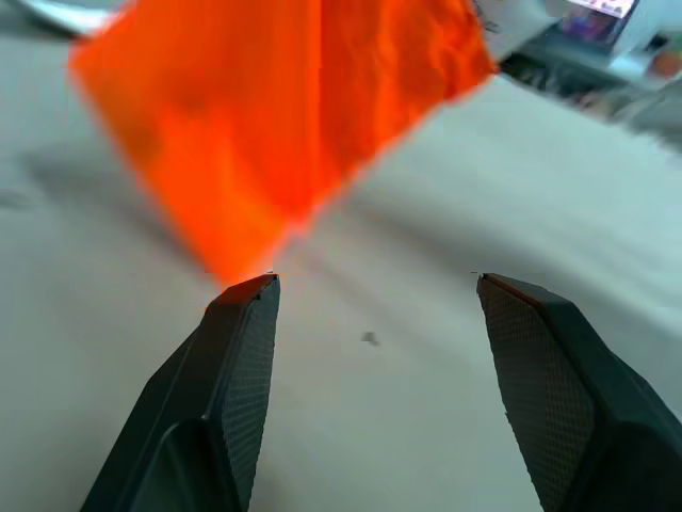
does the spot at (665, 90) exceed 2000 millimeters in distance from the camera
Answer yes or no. no
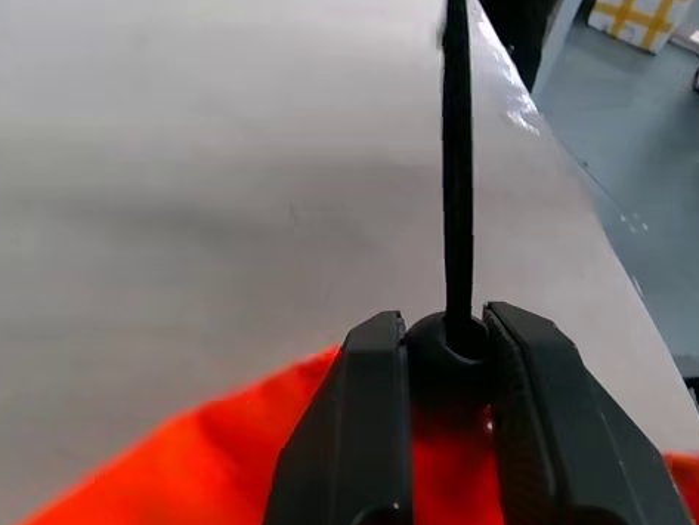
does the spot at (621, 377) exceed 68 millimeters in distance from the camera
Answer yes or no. yes
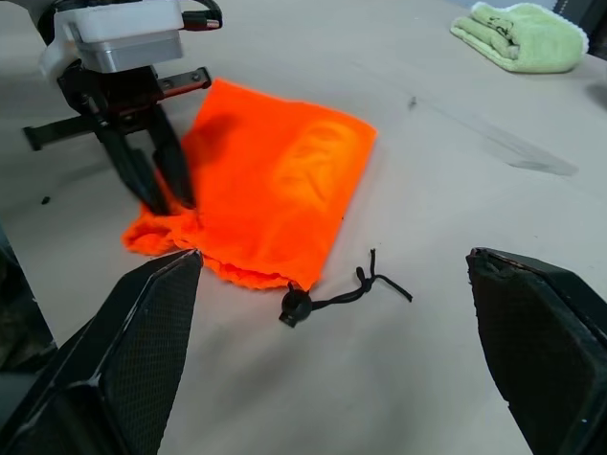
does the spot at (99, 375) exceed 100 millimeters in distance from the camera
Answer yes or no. no
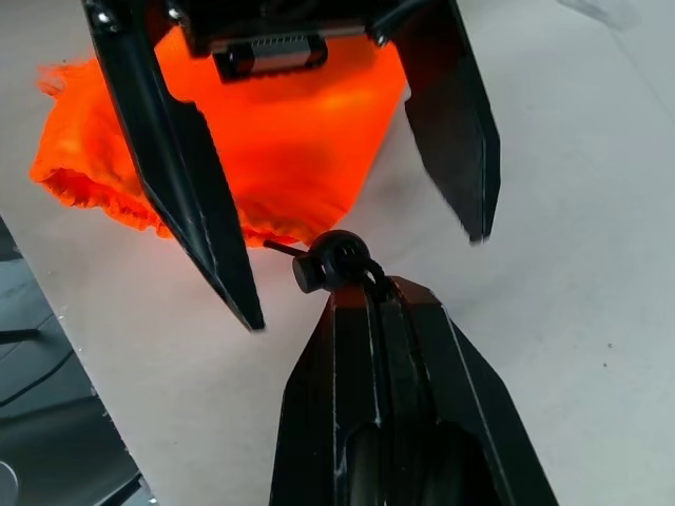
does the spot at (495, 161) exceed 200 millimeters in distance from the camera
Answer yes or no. no
